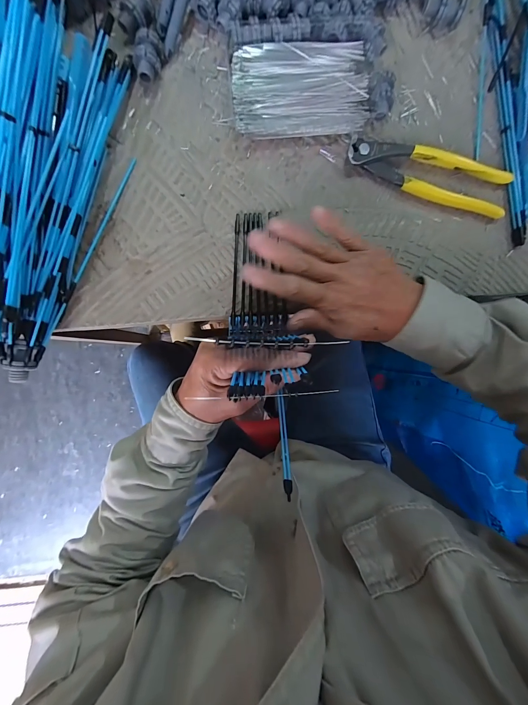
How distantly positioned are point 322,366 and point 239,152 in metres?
0.323

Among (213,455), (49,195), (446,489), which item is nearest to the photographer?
(49,195)

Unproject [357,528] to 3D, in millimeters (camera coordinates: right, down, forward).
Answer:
(72, 134, 222)

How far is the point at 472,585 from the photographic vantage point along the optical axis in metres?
0.164

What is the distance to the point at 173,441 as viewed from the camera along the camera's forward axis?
10.14 inches

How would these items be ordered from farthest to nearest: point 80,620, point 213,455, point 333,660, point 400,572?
point 213,455 → point 80,620 → point 400,572 → point 333,660

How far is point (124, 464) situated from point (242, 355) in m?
0.152

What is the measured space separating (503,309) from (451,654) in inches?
9.18

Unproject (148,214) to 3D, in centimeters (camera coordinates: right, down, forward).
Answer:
(-11.4, -13.6, 28.4)

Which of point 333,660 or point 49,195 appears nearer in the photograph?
point 333,660

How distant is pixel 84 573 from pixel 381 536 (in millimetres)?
255

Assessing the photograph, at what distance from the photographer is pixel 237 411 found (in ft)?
0.792

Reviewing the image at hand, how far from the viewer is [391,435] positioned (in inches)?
31.96

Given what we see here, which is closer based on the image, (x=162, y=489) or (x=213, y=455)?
(x=162, y=489)

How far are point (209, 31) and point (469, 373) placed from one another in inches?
16.13

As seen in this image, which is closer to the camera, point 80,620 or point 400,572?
point 400,572

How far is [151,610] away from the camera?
20.3 cm

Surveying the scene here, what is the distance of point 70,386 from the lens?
1015 mm

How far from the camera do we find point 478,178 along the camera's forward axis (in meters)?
0.293

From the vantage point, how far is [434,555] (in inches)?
7.04

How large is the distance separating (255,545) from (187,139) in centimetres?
38.3

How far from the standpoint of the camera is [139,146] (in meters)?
0.287

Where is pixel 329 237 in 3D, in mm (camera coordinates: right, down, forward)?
(56, -98, 248)
